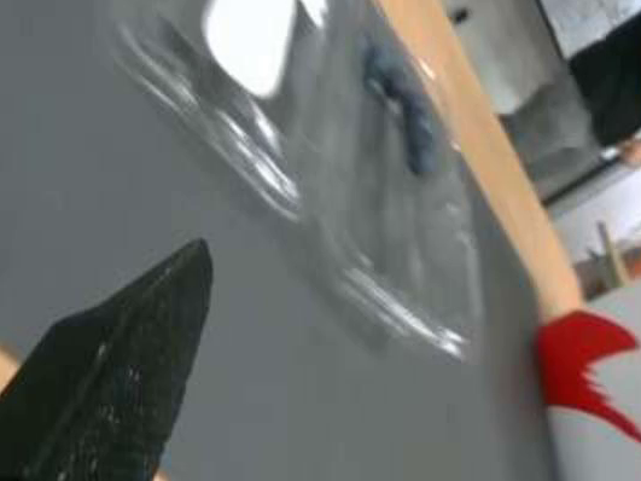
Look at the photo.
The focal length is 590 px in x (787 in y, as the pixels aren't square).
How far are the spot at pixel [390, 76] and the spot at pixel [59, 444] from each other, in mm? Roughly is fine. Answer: 403
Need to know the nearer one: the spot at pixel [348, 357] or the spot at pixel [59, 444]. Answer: spot at pixel [59, 444]
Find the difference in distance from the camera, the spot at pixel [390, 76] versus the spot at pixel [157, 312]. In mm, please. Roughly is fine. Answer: 350
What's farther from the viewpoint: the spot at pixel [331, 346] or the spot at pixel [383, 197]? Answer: spot at pixel [383, 197]
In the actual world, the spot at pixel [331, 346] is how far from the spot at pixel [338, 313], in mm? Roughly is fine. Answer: 17
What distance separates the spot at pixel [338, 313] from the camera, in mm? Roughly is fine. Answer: 285
